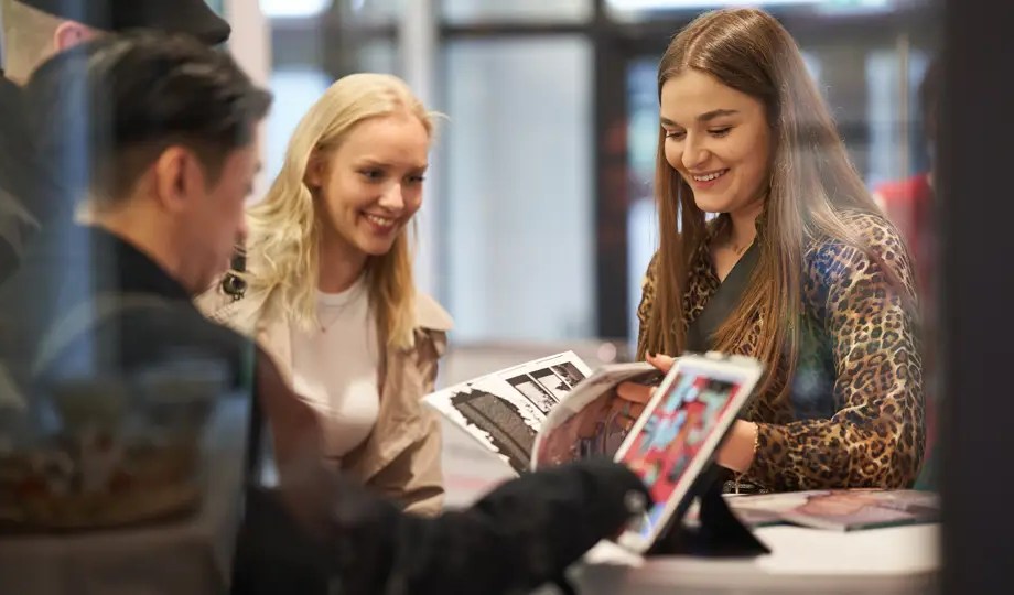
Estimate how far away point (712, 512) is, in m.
1.711
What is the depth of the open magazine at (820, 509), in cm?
181.7
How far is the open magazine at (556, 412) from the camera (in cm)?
188.8
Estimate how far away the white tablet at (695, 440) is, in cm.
170.2
